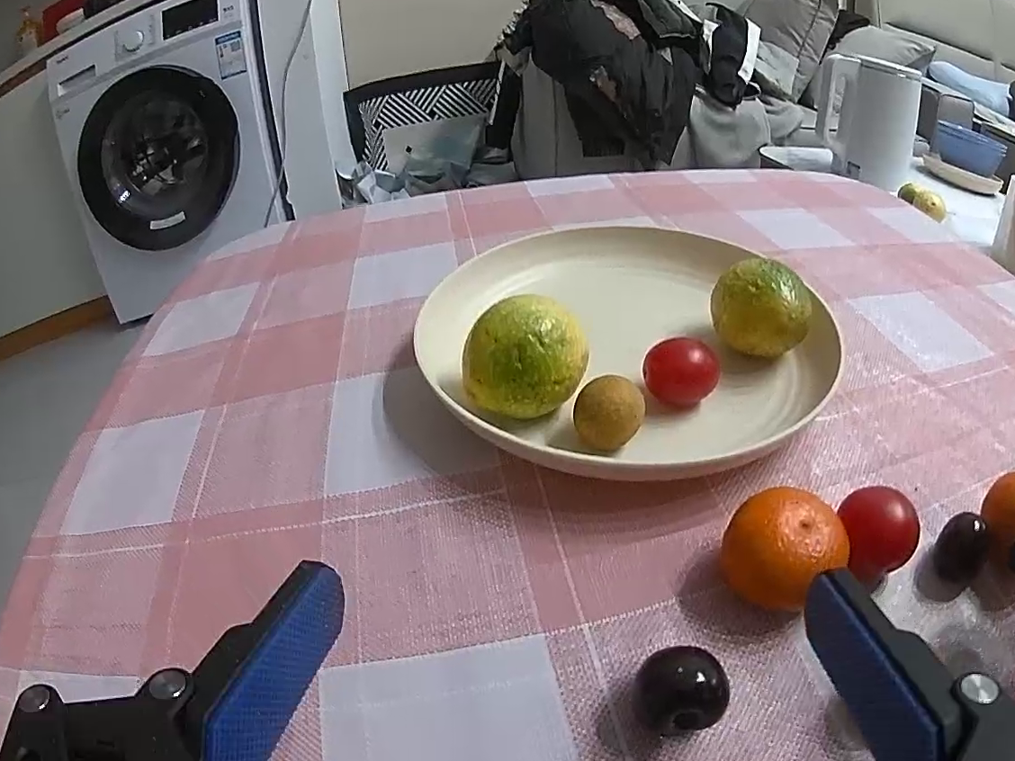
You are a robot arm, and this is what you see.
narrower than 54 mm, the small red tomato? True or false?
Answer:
True
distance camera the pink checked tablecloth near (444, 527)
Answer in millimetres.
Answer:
Roughly 190 mm
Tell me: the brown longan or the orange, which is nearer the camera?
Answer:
The orange
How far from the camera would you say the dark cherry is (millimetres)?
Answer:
Roughly 124 mm
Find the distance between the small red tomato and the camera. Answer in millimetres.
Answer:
Roughly 215 mm
